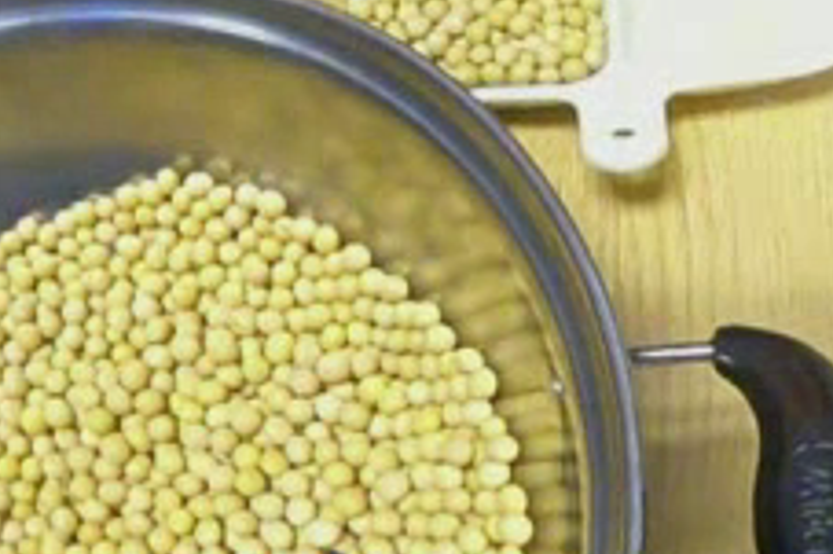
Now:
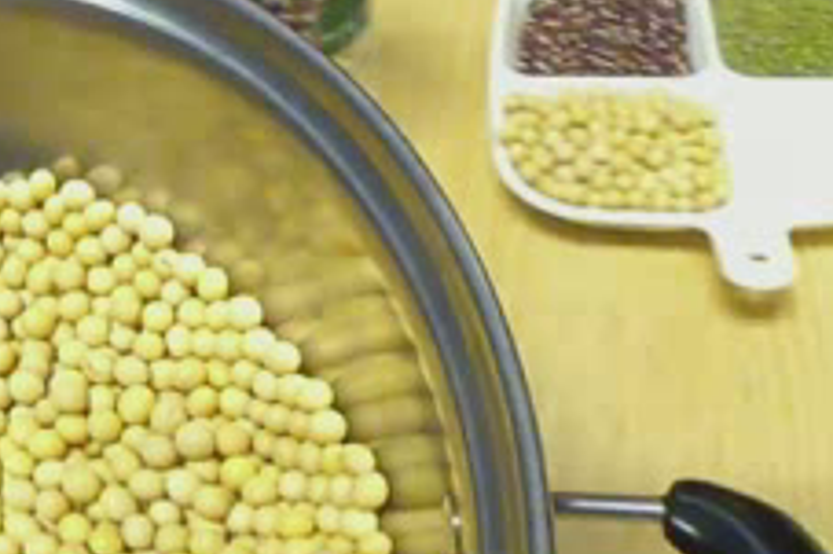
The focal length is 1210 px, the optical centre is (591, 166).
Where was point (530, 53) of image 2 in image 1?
out of view
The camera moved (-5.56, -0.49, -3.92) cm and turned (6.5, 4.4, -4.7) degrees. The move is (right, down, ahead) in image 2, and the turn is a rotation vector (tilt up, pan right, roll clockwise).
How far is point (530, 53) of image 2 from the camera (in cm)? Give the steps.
Match in image 1: out of view, so can't triangulate
Estimated depth ~ 40.0 cm
